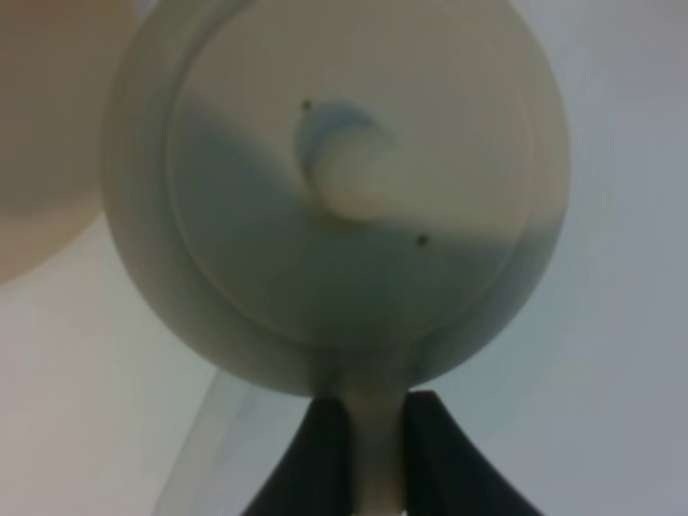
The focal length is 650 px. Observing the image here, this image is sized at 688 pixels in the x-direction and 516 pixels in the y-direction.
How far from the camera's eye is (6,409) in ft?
0.898

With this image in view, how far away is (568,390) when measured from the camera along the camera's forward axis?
0.340 meters

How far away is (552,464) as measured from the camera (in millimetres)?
364

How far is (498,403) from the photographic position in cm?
34.8

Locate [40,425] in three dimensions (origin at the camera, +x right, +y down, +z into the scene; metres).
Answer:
(-0.138, 0.075, 0.298)

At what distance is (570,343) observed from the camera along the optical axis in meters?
0.329

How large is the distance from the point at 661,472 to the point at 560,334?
0.331 feet

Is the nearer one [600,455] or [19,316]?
[19,316]

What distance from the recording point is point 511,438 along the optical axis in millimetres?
358

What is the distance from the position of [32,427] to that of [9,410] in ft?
0.075

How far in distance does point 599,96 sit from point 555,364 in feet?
0.439

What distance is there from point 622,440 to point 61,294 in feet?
0.938

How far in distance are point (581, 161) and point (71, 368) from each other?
24.1 centimetres

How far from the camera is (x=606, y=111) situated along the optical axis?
0.286 metres

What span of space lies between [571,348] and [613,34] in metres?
0.149

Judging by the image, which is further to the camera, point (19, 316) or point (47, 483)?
point (47, 483)

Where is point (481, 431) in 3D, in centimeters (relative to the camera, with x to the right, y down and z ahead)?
(7.3, 9.3, 35.6)

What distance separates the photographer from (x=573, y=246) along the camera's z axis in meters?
0.309

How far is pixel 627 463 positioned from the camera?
0.356 metres

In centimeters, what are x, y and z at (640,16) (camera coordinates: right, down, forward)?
(12.0, -9.9, 27.0)

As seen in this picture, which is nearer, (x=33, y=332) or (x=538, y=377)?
(x=33, y=332)
